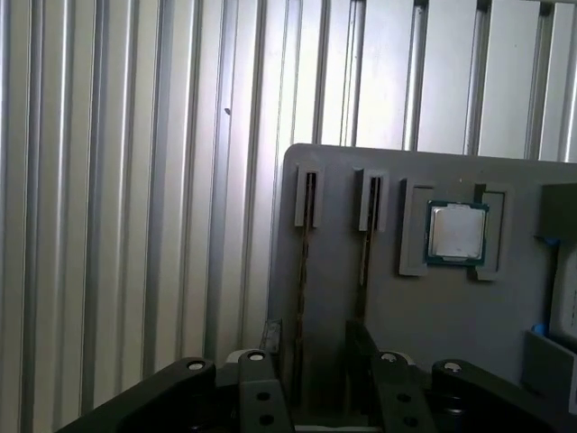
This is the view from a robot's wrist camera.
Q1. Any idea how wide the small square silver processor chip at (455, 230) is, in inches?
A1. About 1.3 in

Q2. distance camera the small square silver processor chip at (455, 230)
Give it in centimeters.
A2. About 20.6 cm

